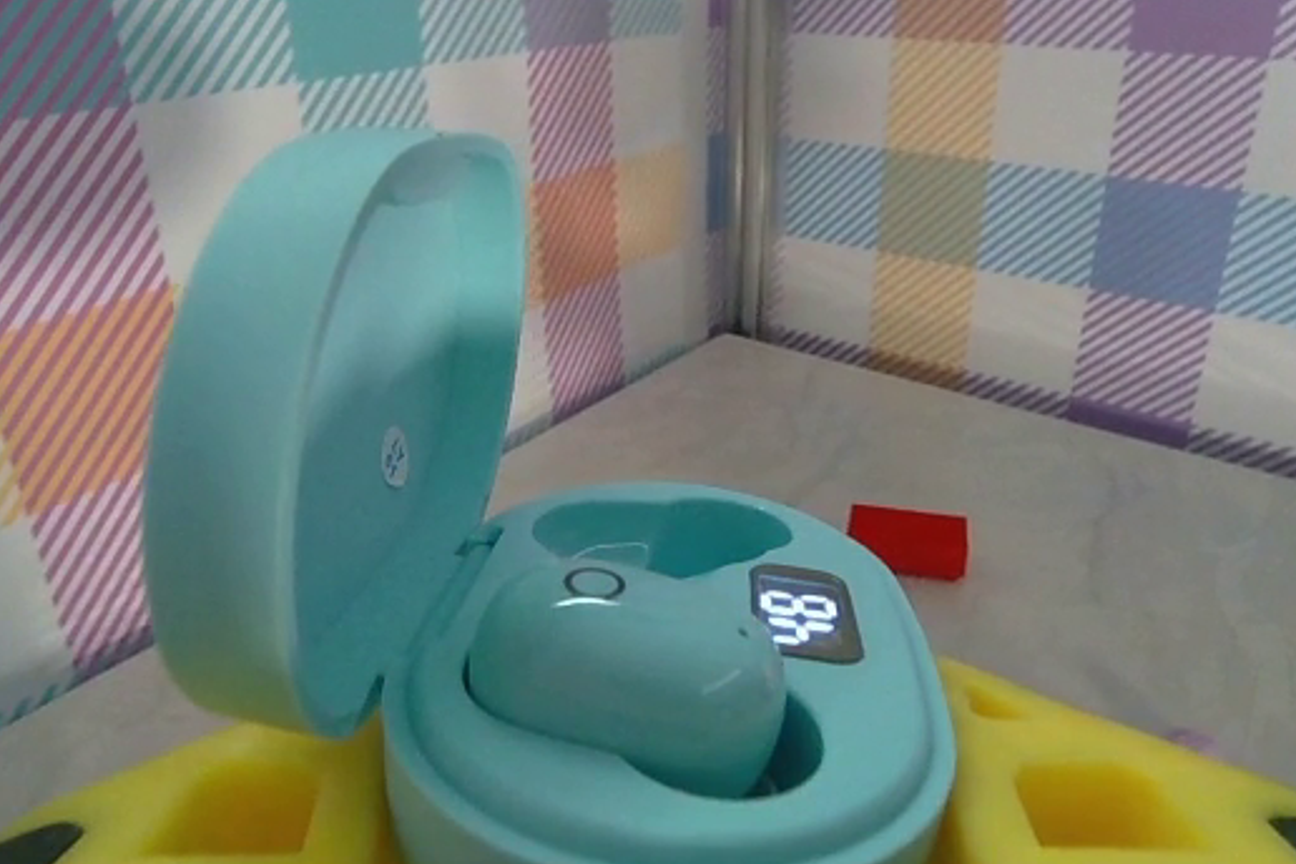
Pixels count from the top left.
Operator: Someone named the side of the lid that the red block @ <918, 543> is on and got it right. Which side did they name, right or left?
Robot: right
Operator: Which half of the photo should I crop off to remove the lid, left or right?
Robot: left
Operator: If the robot grabbed at the view's centre and missed the teal charging case @ <327, 558>, on which side of the teal charging case @ <327, 558> did that attempt land, left or right?
Robot: right
Operator: Should I tell a person facing the camera to turn to their right from the red block @ <918, 543> to find the seated earbud @ <634, 664>?
Robot: yes
Operator: Considering only the red block @ <918, 543> and the seated earbud @ <634, 664>, is the seated earbud @ <634, 664> in the background or the foreground?
Robot: the foreground
Operator: Which of the red block @ <918, 543> or the lid could the wrist camera touch with a longer straight move?
Robot: the red block
